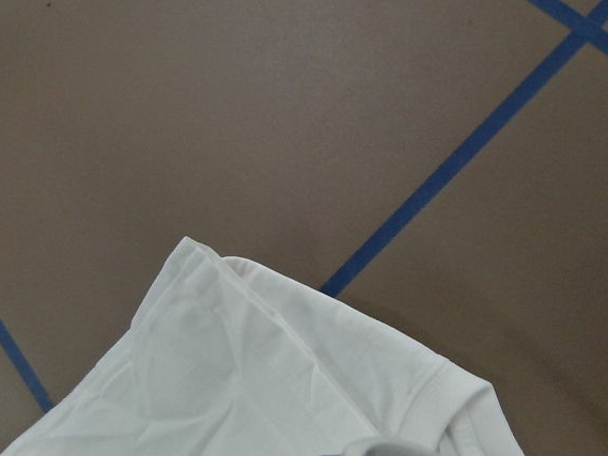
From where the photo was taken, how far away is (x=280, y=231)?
0.298 m

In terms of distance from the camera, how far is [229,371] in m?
0.292

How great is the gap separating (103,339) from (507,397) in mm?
246

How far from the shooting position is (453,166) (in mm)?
277

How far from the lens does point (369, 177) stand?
28.9 centimetres

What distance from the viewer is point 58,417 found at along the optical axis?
32.3 cm

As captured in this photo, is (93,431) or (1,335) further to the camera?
(1,335)

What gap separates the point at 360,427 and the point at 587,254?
5.72 inches

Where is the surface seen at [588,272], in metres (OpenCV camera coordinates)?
(0.143, 0.023, 0.249)

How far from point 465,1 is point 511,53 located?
0.143ft

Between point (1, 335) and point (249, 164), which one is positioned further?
point (1, 335)

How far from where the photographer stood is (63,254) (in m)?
0.345

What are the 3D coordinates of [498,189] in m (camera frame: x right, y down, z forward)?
(0.106, -0.021, 0.268)

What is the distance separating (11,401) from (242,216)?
20.7 centimetres

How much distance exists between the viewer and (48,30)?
0.383m

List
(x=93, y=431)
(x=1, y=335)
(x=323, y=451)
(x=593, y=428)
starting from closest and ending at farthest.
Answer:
(x=593, y=428) < (x=323, y=451) < (x=93, y=431) < (x=1, y=335)

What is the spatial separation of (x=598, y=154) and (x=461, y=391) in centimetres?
14.2

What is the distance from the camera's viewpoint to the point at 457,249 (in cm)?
26.9

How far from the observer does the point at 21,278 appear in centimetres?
35.3

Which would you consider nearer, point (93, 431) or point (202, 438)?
point (202, 438)

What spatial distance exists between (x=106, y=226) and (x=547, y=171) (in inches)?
10.89

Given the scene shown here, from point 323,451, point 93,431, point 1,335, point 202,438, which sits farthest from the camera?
point 1,335

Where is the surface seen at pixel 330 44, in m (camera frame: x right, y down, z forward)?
(0.017, -0.116, 0.311)
